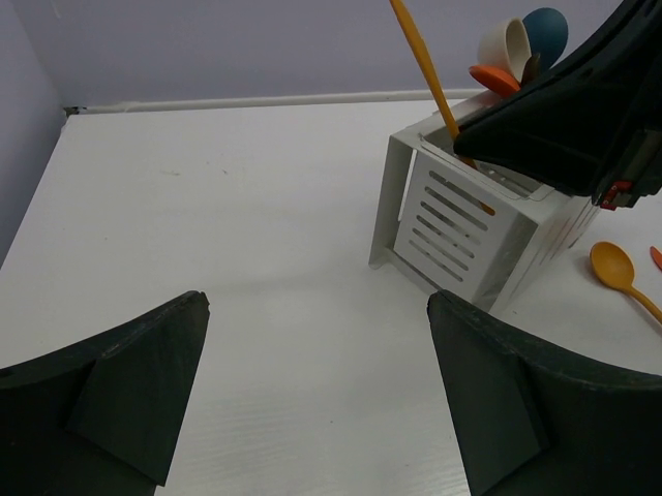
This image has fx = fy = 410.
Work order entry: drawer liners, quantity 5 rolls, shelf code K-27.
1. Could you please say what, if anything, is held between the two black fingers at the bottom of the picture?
Nothing; they are open and empty.
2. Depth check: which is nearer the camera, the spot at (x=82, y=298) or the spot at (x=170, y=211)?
the spot at (x=82, y=298)
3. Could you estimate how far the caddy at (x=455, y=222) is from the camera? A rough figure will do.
26 centimetres from the camera.
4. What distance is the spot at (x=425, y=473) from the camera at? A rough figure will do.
Looks like 24 centimetres.
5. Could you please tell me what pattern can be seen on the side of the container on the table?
It has a column of long, parallel slots cut into its side.
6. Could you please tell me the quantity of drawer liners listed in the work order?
5 rolls
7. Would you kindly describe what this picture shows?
A white slotted caddy holding colourful utensils stands on a white table, with an orange spoon lying nearby, black gripper fingers at the bottom edge and another black gripper-like part at the upper right.
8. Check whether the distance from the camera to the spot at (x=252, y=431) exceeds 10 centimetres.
Yes.
